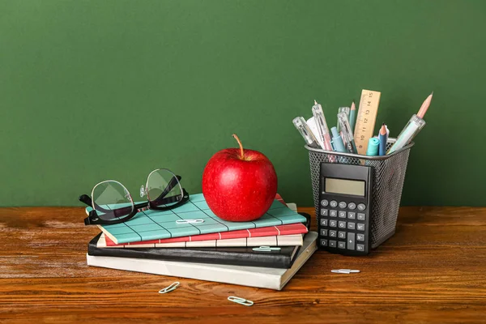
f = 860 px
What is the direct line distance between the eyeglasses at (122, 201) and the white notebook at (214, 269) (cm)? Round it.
about 15 cm
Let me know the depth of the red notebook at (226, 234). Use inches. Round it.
about 34 in
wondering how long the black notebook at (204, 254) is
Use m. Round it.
about 0.21 m
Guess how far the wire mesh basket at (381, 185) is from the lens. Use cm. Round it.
about 91 cm
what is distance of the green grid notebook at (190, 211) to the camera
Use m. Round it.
about 0.94 m
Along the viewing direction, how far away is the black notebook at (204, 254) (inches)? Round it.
about 34 in
